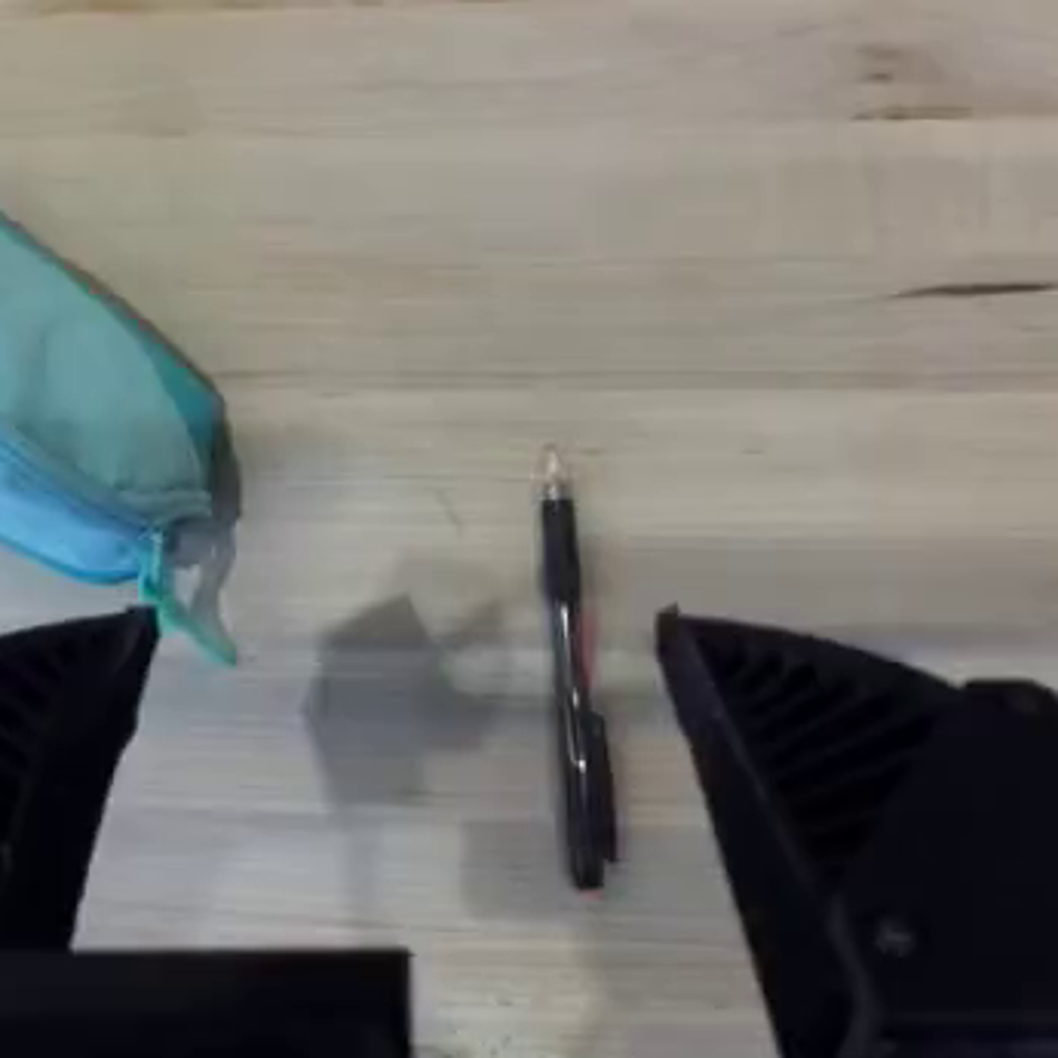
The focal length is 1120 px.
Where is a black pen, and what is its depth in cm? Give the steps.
Pixel: (578, 722)
Edges: (559, 454), (592, 888)
Size in the image = √((592 − 559)² + (888 − 454)²) = 435 px
Actual size ≈ 14.3 cm
Distance = focal length × actual size ÷ size in the image = 1120 × 14.3 ÷ 435 = 36.8 cm
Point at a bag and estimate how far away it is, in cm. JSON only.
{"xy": [4, 381], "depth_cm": 31.5}
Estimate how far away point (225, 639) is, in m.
0.387
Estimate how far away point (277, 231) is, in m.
0.395
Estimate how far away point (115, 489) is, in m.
0.324
